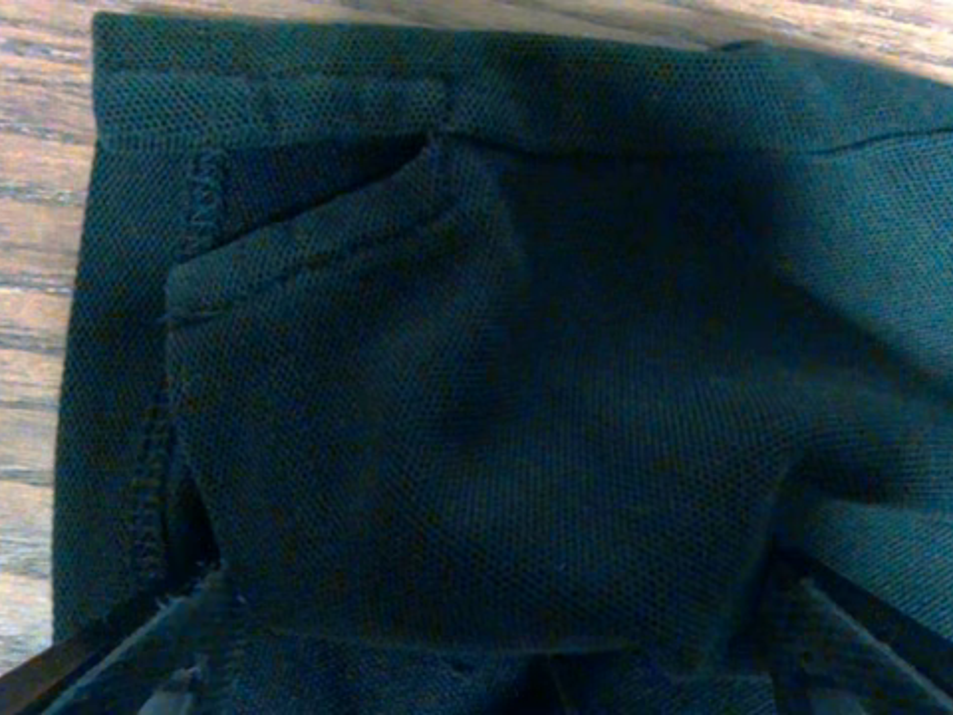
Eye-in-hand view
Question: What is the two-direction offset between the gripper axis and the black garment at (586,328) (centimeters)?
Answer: It's 1.5 centimeters to the right and 3.4 centimeters up.

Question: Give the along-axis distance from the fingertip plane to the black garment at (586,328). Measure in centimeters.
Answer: Approx. 1.8 centimeters.

